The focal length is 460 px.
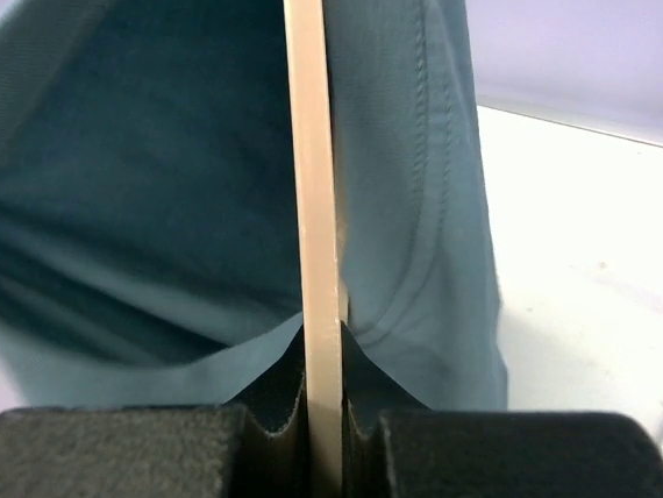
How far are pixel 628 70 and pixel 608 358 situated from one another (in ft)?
1.073

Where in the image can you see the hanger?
(312, 155)

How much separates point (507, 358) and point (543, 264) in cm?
11.2

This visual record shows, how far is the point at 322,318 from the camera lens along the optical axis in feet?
0.282

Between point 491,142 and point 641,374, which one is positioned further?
point 491,142

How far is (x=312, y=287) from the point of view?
8.5 cm

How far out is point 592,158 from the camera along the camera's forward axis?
52.9cm

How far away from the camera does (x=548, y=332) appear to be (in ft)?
1.424

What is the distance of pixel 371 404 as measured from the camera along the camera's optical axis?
0.261ft

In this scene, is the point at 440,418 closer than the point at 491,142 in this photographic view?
Yes

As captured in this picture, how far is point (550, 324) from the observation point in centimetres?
43.8

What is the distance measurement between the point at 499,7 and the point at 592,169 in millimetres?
233

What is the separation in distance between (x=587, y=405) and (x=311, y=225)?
0.398 metres

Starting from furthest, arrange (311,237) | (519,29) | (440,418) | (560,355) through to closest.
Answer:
(519,29) → (560,355) → (311,237) → (440,418)

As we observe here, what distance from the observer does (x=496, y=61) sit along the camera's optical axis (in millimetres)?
641

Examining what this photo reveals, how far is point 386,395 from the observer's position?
0.085m

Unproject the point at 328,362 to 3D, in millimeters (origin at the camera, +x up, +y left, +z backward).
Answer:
(-22, 1, -87)

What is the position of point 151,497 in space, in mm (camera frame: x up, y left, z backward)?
(-16, 12, -29)
